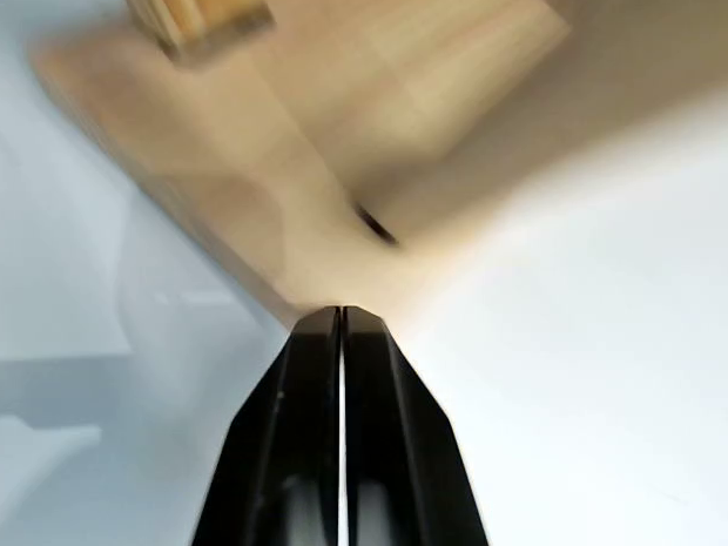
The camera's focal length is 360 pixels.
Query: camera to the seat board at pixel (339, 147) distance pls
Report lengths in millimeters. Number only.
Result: 134
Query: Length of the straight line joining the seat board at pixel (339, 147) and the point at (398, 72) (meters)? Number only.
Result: 0.047
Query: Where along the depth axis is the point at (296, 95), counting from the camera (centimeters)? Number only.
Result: 13.8
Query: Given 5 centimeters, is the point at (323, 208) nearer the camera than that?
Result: No.
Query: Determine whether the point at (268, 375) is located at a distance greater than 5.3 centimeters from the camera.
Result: Yes.
